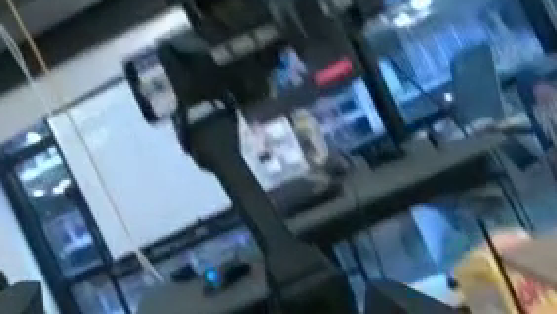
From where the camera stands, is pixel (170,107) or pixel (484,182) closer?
Pixel (170,107).

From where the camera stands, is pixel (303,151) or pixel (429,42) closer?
Pixel (303,151).

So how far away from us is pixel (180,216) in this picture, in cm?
352 cm.

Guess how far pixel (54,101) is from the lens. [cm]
359 cm.

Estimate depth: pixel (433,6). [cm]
361 cm.

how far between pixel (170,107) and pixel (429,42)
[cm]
329 cm.

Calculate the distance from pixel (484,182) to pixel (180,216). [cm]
251 cm.

